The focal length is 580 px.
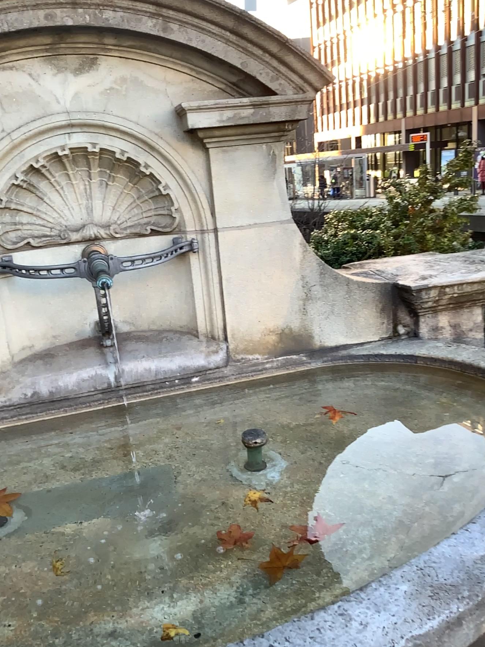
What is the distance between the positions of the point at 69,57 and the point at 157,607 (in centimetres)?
169

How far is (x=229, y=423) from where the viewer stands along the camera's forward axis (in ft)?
7.78

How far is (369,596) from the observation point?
3.64 feet

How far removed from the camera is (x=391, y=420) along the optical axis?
2.45m

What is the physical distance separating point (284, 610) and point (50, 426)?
1.39 metres

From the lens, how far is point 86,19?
1.74 meters

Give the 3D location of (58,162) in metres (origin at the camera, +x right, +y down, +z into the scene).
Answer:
(-0.66, -0.58, 2.09)

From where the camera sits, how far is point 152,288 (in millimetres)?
2307

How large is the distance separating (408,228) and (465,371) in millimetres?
1512

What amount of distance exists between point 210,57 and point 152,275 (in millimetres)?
823

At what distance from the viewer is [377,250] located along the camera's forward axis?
11.8 ft

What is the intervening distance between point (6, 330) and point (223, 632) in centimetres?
143

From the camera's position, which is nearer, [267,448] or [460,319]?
[267,448]

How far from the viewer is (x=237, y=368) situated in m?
2.37

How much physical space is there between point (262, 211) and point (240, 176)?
0.16 meters

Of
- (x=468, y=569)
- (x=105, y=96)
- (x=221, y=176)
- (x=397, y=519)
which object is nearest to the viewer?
(x=468, y=569)

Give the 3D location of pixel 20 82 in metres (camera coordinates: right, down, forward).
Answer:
(-0.74, -0.80, 1.92)

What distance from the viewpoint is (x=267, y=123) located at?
6.85 ft

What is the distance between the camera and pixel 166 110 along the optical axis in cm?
207

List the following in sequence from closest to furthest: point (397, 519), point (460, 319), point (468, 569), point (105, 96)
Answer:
point (468, 569) < point (397, 519) < point (105, 96) < point (460, 319)

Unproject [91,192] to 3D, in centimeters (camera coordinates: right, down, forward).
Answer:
(-56, -49, 217)

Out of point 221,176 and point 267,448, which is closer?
point 221,176

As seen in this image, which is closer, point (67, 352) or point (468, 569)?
point (468, 569)
